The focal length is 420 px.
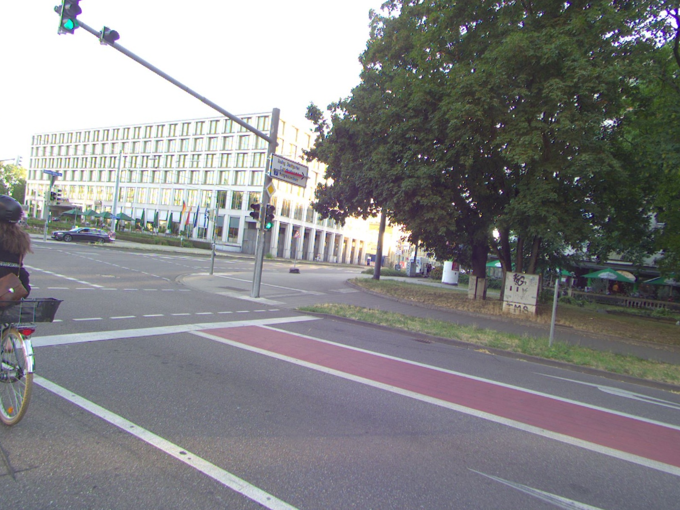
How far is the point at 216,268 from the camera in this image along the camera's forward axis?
25.6 meters

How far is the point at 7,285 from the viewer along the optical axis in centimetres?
311

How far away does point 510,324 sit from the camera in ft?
48.0

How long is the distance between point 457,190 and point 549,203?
5.34 m

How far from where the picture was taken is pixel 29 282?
331cm

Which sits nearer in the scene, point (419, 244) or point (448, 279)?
point (419, 244)

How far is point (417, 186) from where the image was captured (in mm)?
14080

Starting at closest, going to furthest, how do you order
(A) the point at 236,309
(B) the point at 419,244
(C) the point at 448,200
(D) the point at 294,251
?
(A) the point at 236,309 < (C) the point at 448,200 < (B) the point at 419,244 < (D) the point at 294,251

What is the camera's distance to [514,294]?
52.2 ft

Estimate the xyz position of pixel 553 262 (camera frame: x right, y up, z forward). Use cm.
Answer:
(1699, -60, 3387)

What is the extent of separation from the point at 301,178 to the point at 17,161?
90.0ft

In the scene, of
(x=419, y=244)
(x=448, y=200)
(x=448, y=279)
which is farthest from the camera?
(x=448, y=279)

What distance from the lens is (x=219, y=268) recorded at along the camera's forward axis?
84.3ft

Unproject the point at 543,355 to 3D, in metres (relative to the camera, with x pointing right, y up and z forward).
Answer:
(4.55, -2.18, 9.46)

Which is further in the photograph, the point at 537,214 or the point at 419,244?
the point at 419,244

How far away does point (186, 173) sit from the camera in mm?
78282

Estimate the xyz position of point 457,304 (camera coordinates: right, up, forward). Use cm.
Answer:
(478, -197, 1721)

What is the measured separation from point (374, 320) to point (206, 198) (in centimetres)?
6938

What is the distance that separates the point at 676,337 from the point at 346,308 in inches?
433

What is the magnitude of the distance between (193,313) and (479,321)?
9557 millimetres

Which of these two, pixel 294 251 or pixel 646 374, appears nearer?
pixel 646 374

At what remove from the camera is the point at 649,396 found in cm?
741

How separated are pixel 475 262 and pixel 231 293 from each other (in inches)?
501
